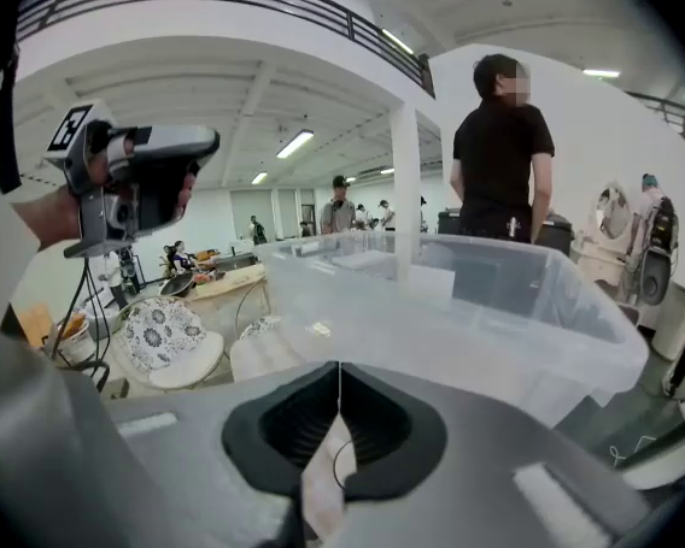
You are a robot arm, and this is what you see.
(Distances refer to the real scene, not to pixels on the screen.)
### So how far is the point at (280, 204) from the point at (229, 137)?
~2.75 m

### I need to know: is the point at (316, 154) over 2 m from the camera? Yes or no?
yes

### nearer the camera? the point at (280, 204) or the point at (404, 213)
the point at (404, 213)

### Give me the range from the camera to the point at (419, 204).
~2.07 m

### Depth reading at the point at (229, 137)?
~2.36 m

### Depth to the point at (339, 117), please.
~2.34 m

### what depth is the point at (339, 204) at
~2.05 m

